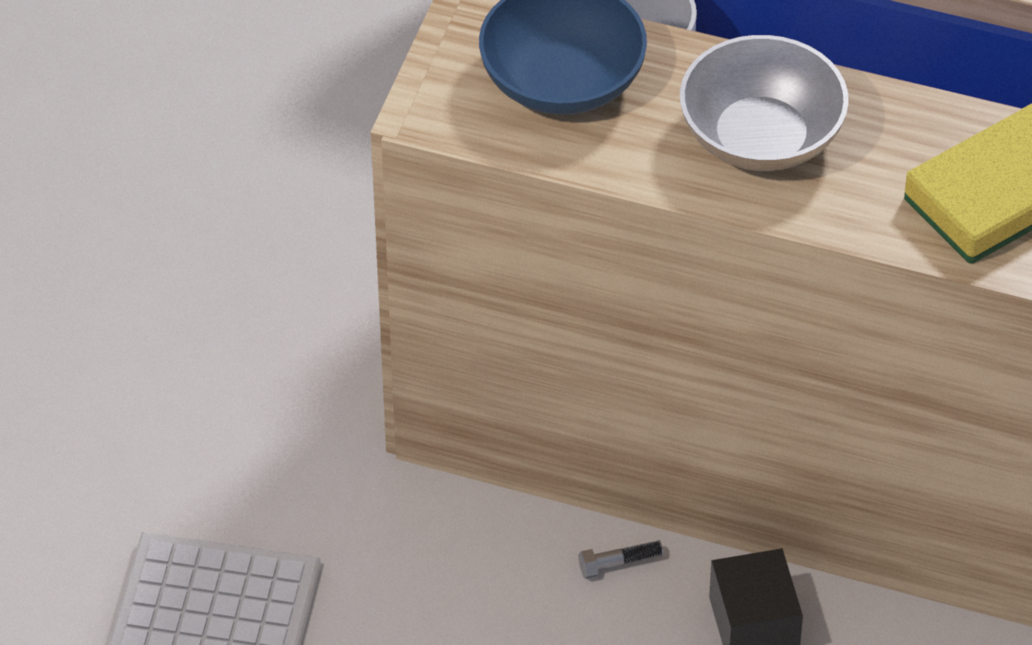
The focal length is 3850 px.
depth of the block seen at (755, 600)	2.67 metres
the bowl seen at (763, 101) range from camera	2.55 metres
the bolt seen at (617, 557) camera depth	2.73 metres
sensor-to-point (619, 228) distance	2.52 metres
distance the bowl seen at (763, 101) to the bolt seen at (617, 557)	0.37 metres
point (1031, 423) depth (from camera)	2.54 metres
